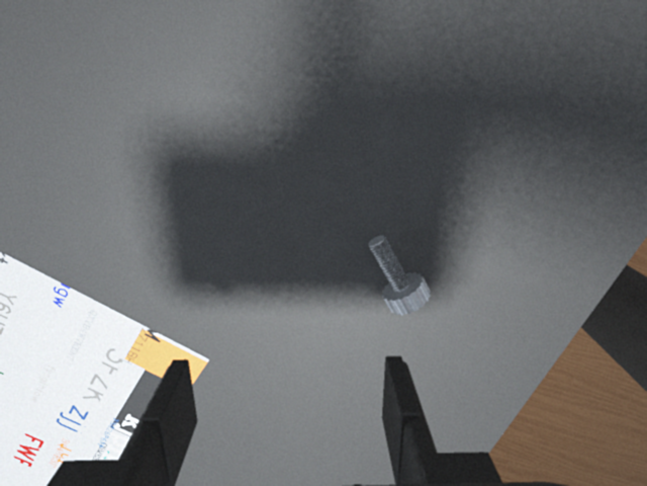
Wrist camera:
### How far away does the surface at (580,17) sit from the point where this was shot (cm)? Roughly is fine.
14

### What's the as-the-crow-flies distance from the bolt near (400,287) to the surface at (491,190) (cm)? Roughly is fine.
5

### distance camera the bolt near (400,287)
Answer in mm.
170

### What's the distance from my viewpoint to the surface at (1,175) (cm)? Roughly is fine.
17

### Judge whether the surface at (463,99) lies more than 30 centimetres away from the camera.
No

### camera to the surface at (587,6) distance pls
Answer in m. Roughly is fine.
0.14

